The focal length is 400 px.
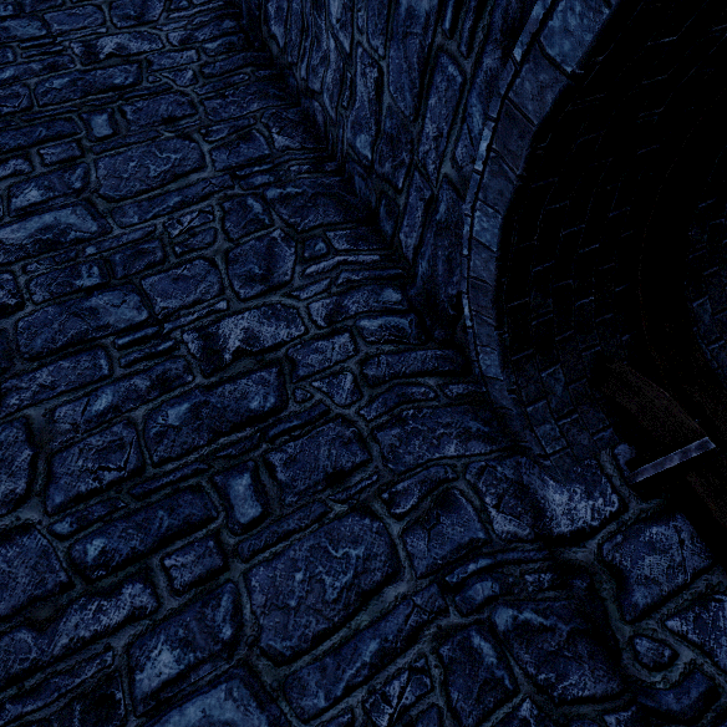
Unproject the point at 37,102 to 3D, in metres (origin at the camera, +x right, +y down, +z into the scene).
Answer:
(-2.93, -2.34, 3.57)

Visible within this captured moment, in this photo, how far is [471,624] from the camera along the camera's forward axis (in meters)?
2.27

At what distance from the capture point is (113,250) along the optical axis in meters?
3.03

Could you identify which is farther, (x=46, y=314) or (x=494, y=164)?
(x=46, y=314)

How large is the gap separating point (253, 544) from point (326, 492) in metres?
0.52

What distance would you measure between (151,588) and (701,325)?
399cm

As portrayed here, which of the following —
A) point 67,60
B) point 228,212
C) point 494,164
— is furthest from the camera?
point 67,60

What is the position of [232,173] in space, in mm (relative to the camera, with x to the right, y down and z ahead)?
(-1136, -1631, 3448)

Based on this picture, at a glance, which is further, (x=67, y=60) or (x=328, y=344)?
(x=67, y=60)

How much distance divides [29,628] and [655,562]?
347 cm

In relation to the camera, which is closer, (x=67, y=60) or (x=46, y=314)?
(x=46, y=314)

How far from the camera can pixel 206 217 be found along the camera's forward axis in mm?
3238

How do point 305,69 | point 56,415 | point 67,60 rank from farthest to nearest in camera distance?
1. point 67,60
2. point 305,69
3. point 56,415

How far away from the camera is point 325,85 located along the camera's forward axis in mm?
3325

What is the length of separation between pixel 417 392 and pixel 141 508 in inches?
74.3

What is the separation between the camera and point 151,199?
325cm

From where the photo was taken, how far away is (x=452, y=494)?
2.55 m

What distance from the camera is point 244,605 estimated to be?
7.20 feet

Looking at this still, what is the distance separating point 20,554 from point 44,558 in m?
0.13

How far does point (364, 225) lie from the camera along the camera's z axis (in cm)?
332

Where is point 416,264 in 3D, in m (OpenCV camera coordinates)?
(0.40, -0.74, 3.02)

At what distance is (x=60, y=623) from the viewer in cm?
208

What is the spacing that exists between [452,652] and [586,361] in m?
1.94
